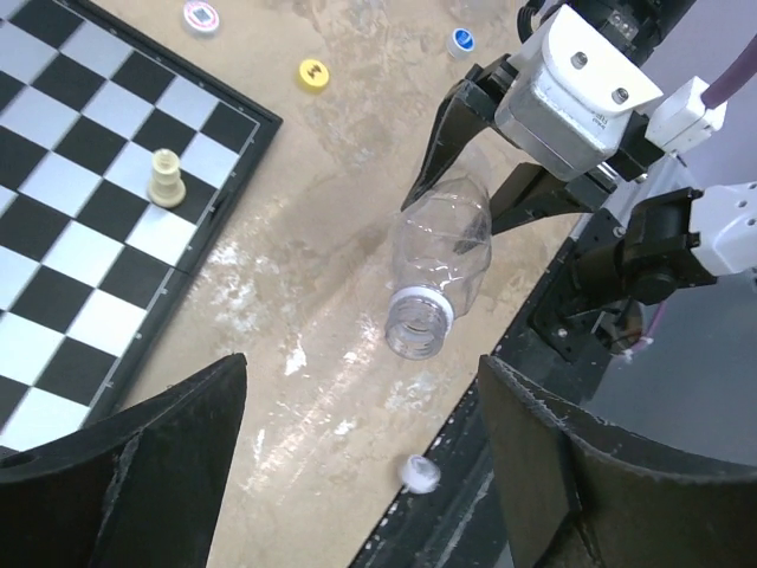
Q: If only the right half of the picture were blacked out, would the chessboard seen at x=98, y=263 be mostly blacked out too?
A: no
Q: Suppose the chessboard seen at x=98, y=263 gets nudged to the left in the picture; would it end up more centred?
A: no
